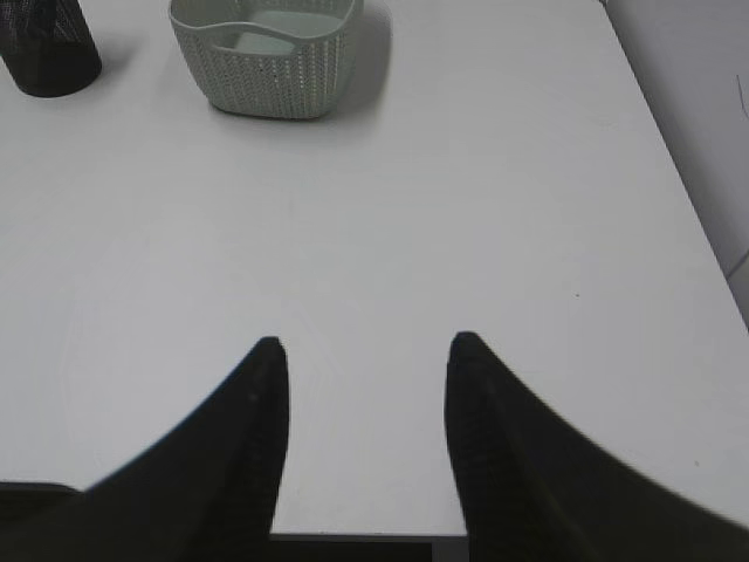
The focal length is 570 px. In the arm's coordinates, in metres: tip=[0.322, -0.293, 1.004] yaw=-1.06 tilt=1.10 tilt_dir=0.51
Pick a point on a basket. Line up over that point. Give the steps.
Basket: pixel (263, 57)
Going straight down, the gripper lands: below the image
Error right in the image ≈ -0.076 m
Error up in the image ≈ 0.349 m
Image right, in the arm's axes = (cos(yaw), sin(yaw)) = (cos(-1.06), sin(-1.06)) = (0.489, -0.872)
Image up, in the arm's axes = (-sin(yaw), cos(yaw)) = (0.872, 0.489)
Move = error right * image right + error up * image up = -0.076 * (0.489, -0.872) + 0.349 * (0.872, 0.489) = (0.267, 0.237) m
New position = tip + move = (0.322, -0.293) + (0.267, 0.237) = (0.589, -0.056) m
Distance to move = sqrt(0.267^2 + 0.237^2) = 0.357 m
Lined up before the move (within 0.02 m)? 0.357 >= 0.02, so no
